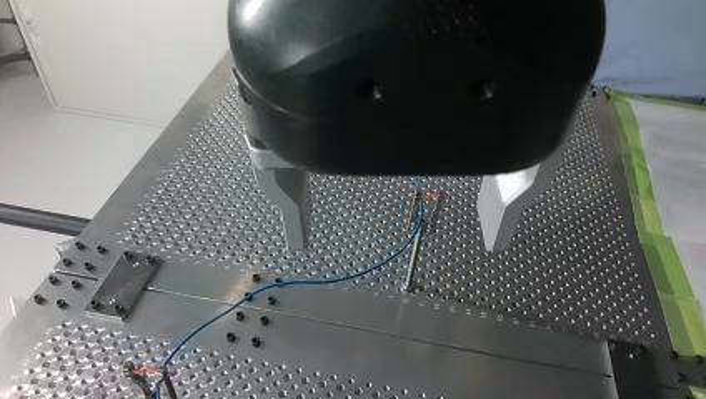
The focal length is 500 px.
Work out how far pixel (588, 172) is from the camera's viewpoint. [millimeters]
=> ~877 millimeters.
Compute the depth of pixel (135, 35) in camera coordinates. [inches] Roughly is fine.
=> ~69 inches.
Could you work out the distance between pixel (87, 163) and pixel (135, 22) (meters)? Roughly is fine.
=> ~0.54 meters.
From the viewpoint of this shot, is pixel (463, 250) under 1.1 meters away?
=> Yes.
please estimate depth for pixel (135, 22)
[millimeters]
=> ~1715 millimeters.
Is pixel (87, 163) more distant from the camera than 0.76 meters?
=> Yes.
